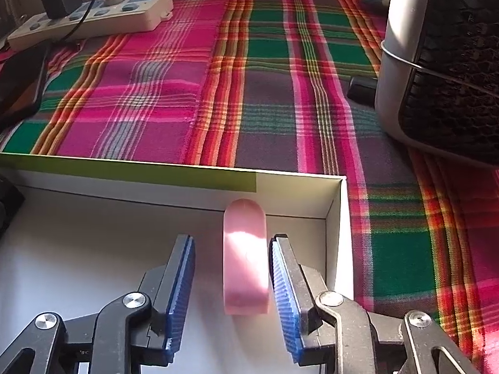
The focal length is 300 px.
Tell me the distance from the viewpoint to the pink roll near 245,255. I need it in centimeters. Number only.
11.3
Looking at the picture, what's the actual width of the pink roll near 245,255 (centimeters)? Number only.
1.7
